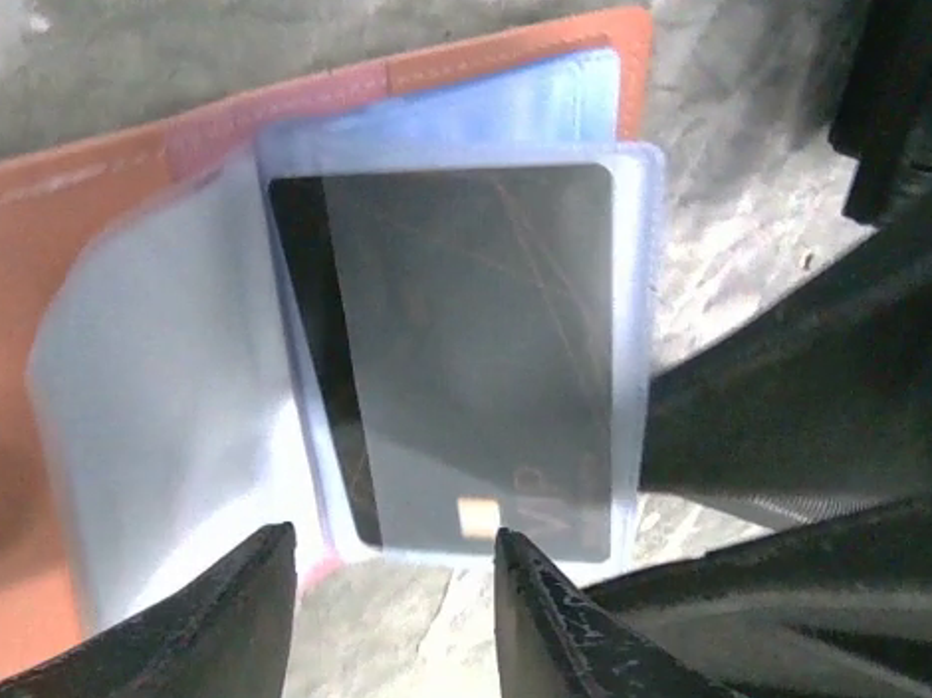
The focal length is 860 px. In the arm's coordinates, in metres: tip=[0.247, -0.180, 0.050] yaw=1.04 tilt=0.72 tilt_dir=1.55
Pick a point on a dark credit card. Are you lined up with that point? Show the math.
Dark credit card: at (451, 260)
Spot straight below the gripper: (297, 460)
Offset right in the picture ≈ 0.018 m
Offset up in the picture ≈ 0.045 m
Picture right, in the arm's axes = (cos(yaw), sin(yaw)) = (cos(1.04), sin(1.04)) = (0.506, 0.862)
Picture up, in the arm's axes = (-sin(yaw), cos(yaw)) = (-0.862, 0.506)
Move = offset right × picture right + offset up × picture up = 0.018 × (0.506, 0.862) + 0.045 × (-0.862, 0.506) = (-0.030, 0.038) m
Target = tip + move = (0.247, -0.180) + (-0.030, 0.038) = (0.217, -0.142) m
Length of the move = √((-0.030)² + 0.038²) = 0.048 m
Lined up (within 0.02 m)? 0.048 ≥ 0.02, so no
